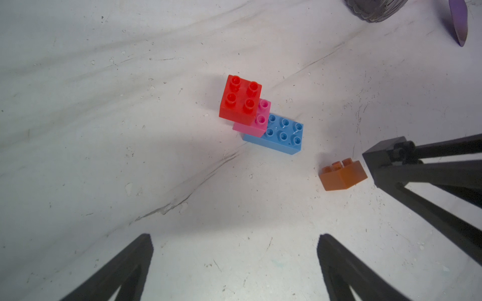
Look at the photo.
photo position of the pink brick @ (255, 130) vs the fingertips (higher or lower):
higher
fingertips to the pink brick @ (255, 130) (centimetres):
9.9
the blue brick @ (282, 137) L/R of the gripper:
right
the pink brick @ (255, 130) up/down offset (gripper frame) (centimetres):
up by 2.8
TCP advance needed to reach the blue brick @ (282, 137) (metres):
0.109
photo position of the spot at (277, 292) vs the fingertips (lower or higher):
lower
